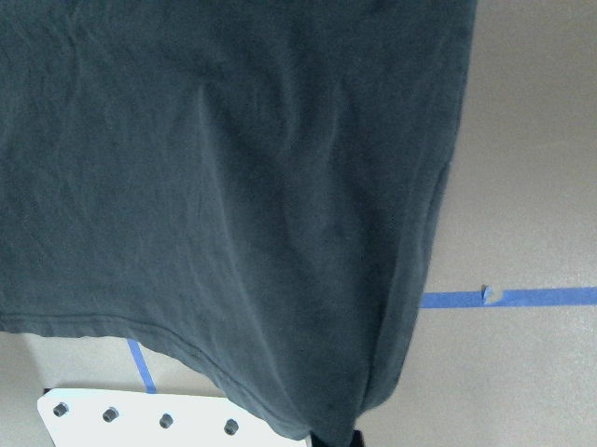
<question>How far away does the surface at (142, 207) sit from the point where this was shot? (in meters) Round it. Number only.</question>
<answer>0.29</answer>
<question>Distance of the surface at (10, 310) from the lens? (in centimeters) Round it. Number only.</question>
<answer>37</answer>
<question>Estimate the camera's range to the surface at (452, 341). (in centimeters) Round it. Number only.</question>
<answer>25</answer>
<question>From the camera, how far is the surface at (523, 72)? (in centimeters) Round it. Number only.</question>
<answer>19</answer>
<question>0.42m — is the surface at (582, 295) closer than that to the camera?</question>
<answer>yes</answer>
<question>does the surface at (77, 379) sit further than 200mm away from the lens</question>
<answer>yes</answer>
